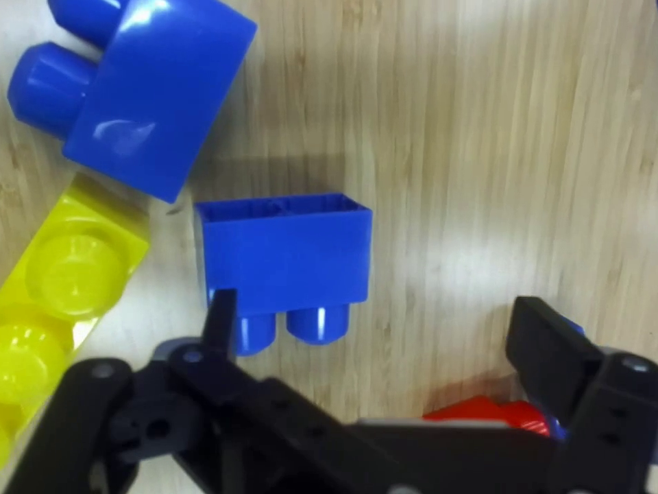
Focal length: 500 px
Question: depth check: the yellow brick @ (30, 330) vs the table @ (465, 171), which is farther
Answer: The table.

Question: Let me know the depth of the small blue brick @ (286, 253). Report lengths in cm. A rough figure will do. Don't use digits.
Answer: Seventeen centimetres.

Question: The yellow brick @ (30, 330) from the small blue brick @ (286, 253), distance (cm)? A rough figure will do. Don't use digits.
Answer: Eight centimetres.

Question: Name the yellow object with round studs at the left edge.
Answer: A toy building brick

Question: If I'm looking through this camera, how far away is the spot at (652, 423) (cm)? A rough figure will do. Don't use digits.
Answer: Nine centimetres.

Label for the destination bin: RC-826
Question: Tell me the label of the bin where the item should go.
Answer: The destination bin is labelled RC-826.

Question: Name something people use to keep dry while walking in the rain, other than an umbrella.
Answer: A raincoat

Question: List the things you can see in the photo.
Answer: Toy bricks, a wooden surface, black gripper fingers

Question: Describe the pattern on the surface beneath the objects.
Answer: It has a light brown wood grain with fine streaks running along it.

